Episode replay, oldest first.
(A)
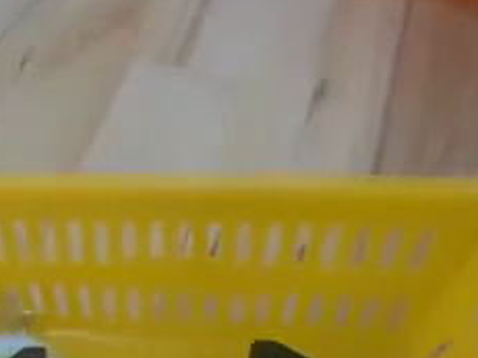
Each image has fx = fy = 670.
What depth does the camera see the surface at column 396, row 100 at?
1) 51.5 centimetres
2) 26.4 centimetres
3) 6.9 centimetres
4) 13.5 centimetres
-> 2
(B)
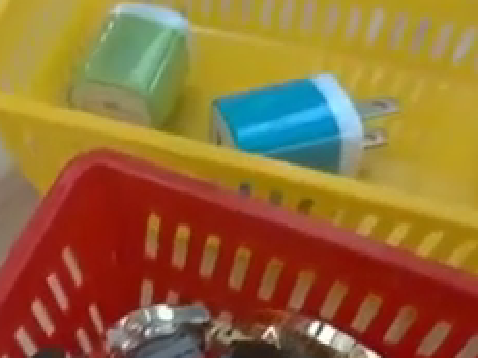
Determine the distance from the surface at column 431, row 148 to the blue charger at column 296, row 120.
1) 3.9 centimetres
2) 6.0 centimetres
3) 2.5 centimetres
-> 2
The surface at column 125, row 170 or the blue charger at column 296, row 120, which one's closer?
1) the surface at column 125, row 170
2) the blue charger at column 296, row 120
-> 1
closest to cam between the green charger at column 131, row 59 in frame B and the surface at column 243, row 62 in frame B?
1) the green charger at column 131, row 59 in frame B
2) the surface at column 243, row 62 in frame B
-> 1
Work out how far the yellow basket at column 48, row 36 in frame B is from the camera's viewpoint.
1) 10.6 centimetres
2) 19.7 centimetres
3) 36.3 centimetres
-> 2
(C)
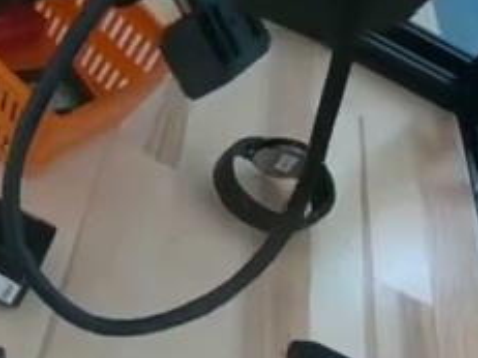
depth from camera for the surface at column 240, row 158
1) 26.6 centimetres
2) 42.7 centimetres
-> 2
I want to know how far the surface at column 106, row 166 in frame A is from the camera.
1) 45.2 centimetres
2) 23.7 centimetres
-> 2
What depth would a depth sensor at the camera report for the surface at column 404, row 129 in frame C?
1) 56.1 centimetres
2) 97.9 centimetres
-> 1
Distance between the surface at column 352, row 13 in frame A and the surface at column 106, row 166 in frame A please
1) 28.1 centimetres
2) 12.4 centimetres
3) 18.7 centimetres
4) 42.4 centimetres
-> 2
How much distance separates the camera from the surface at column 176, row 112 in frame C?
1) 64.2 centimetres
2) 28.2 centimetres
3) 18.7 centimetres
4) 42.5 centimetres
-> 4
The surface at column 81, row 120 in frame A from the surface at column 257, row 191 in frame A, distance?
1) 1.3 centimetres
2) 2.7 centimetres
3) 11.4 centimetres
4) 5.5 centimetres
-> 3
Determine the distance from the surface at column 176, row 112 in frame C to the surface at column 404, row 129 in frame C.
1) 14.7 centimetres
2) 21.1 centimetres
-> 2
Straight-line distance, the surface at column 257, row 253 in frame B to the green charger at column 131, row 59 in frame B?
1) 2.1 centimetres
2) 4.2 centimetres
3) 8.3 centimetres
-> 3
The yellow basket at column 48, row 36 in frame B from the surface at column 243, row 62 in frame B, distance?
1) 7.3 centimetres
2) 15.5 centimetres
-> 1
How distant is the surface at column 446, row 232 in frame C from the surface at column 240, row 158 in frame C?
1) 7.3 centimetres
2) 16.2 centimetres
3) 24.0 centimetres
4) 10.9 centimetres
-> 2
